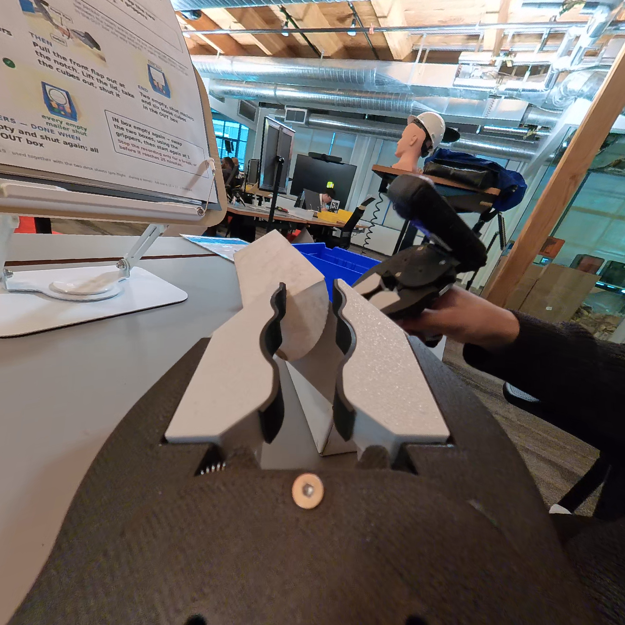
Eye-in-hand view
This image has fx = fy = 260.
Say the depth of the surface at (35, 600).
roughly 4.1 cm
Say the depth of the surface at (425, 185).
roughly 20.9 cm
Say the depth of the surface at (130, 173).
roughly 28.7 cm
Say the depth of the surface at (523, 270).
roughly 239.2 cm
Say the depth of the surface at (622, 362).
roughly 27.6 cm
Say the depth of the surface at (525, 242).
roughly 233.6 cm
